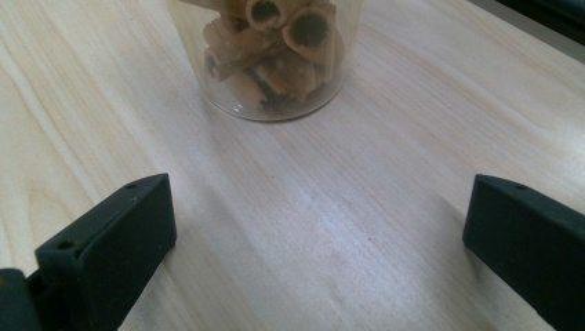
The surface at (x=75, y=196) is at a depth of ten centimetres.
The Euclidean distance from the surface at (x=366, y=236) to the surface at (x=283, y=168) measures four centimetres.
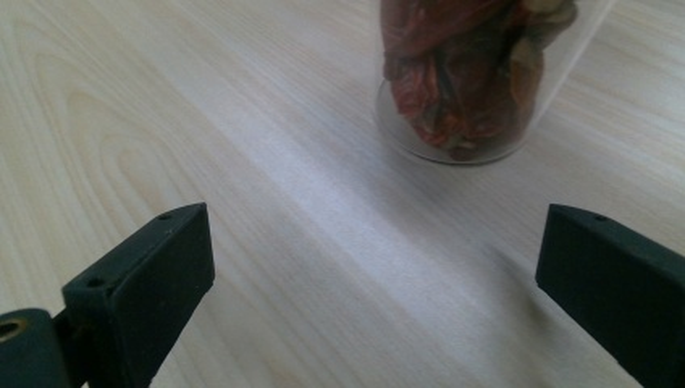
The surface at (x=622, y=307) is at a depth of seven centimetres.
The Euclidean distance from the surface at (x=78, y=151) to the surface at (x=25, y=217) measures three centimetres.
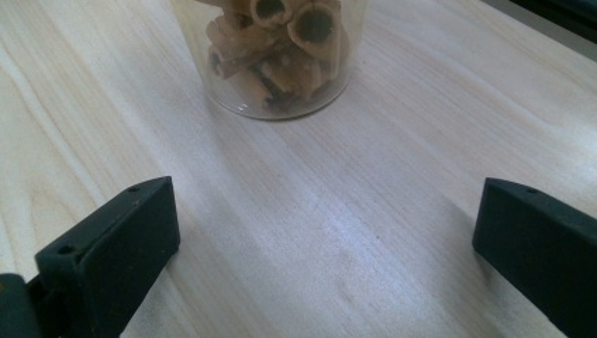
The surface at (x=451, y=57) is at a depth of thirteen centimetres.
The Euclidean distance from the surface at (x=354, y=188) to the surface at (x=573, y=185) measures eight centimetres.
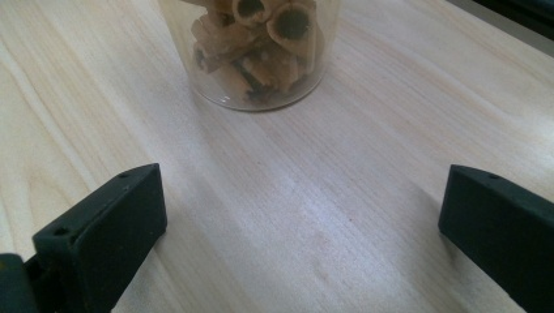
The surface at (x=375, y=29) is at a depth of fourteen centimetres.
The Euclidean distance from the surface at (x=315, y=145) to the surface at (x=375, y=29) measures seven centimetres.
